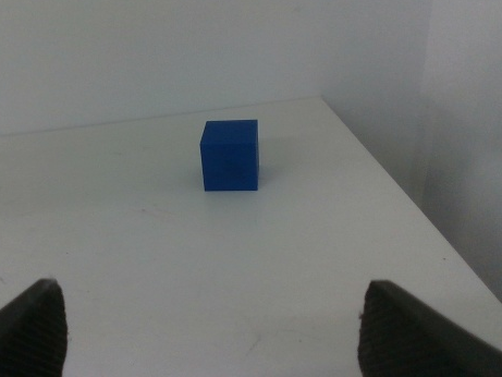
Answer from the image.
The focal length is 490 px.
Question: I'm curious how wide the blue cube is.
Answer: 2.0 in wide.

